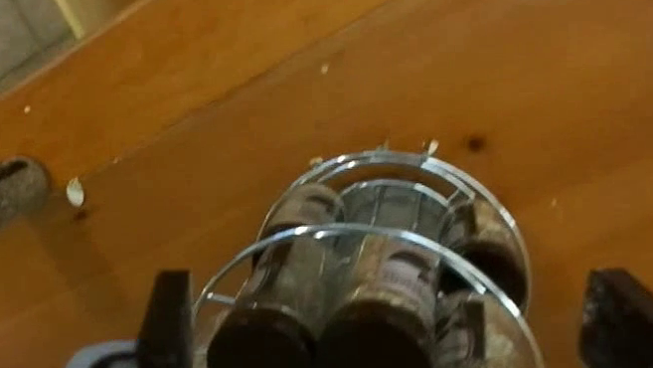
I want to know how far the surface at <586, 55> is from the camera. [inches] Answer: Close to 17.5 in.
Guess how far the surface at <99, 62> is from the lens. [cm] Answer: Looks like 50.1 cm.
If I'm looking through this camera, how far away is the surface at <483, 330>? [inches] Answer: It's about 12.6 in away.
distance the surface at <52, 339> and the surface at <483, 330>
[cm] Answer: Roughly 40.7 cm.
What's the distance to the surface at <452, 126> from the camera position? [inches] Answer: 18.5 in.
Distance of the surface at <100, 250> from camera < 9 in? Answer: No.
